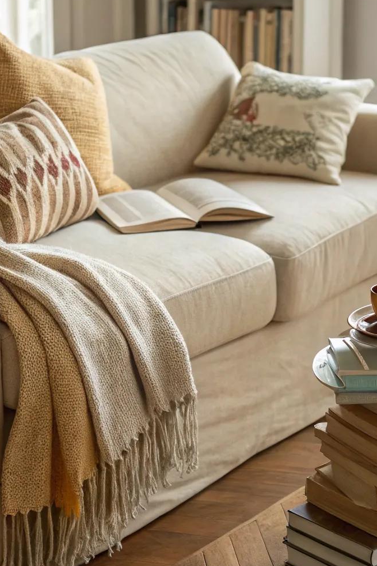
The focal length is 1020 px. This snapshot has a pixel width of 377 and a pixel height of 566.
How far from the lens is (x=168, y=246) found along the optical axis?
232 centimetres

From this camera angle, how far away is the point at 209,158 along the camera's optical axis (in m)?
3.02

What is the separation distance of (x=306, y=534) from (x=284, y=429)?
1.97ft

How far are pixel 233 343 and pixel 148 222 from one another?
0.36 m

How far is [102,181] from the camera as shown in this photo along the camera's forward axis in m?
2.63

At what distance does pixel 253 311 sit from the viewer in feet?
7.68

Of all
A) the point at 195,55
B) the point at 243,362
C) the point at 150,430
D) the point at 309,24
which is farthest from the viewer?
the point at 309,24

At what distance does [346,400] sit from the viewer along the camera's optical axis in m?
1.79

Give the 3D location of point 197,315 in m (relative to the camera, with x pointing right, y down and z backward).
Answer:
(0.02, 0.07, -2.19)

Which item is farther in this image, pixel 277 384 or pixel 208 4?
pixel 208 4

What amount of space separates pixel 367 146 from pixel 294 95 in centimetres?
29

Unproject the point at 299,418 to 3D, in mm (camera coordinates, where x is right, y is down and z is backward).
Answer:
(279, 340, -2590)

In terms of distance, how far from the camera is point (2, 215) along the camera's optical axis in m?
2.13

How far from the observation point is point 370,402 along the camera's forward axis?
1.78m

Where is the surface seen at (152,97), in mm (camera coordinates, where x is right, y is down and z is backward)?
(-107, -546, -2977)

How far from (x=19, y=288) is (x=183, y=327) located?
1.39 feet

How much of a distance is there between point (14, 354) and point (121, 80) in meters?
1.34

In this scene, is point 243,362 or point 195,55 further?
point 195,55

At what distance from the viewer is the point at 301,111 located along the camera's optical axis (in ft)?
9.66

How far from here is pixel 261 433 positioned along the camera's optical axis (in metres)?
2.47

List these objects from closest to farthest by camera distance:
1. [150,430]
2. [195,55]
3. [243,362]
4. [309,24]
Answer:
[150,430], [243,362], [195,55], [309,24]

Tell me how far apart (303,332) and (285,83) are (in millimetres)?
840
